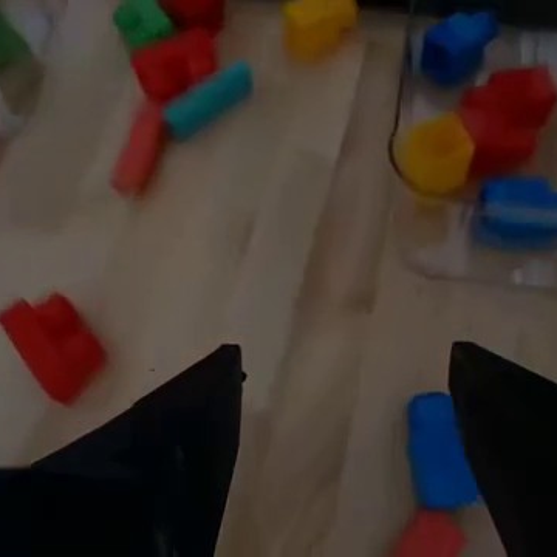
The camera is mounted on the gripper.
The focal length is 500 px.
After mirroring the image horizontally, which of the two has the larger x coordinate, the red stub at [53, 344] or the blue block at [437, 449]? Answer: the red stub
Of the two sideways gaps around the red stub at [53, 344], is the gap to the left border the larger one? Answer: no
